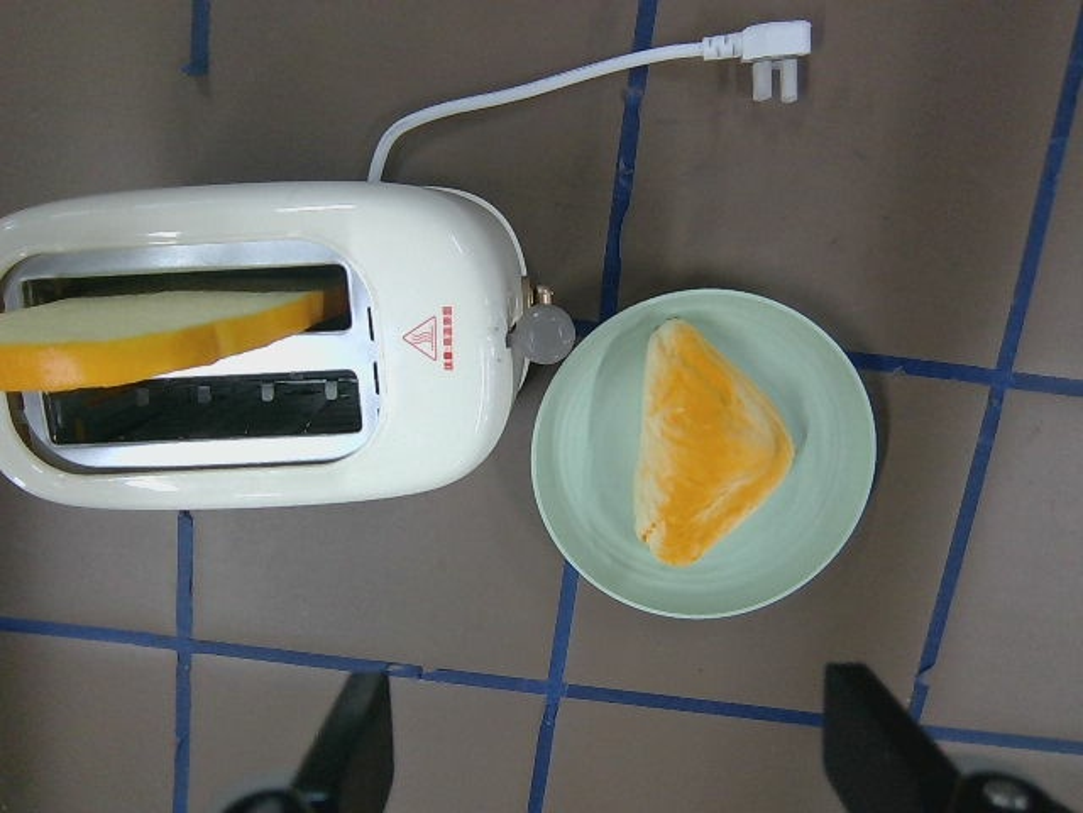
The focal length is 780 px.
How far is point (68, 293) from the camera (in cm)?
30.8
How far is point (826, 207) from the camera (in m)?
0.441
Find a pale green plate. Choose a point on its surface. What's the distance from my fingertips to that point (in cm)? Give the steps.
Where the fingertips would meet: at (604, 695), depth ≈ 16.0 cm
Pale green plate: at (584, 449), depth ≈ 46.8 cm
Forward = object depth − fingertip depth = 46.8 − 16.0 = 30.8 cm
Right of the fingertips ≈ 0.9 cm
Down from the fingertips ≈ -3.1 cm
Straight-line distance = √(forward² + right² + down²) = √(30.8² + 0.9² + (-3.1)²) = 31.0 cm
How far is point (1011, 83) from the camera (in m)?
0.425
